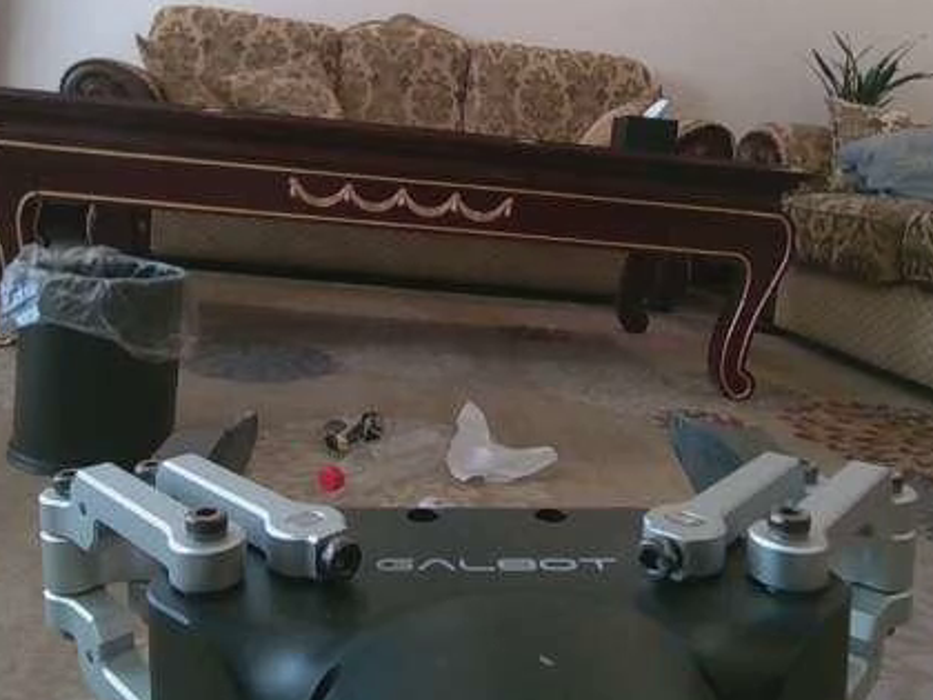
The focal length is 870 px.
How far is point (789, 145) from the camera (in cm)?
266.3
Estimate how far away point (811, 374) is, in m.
2.173
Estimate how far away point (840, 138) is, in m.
2.603
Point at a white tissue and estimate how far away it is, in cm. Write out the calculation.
Position in the image: (474, 458)
Edges: (454, 435), (528, 476)
Size in the image = √((528 − 454)² + (476 − 435)²) = 85 px
Actual size ≈ 12.4 cm
Depth = focal length × actual size ÷ size in the image = 870 × 12.4 ÷ 85 = 126.9 cm
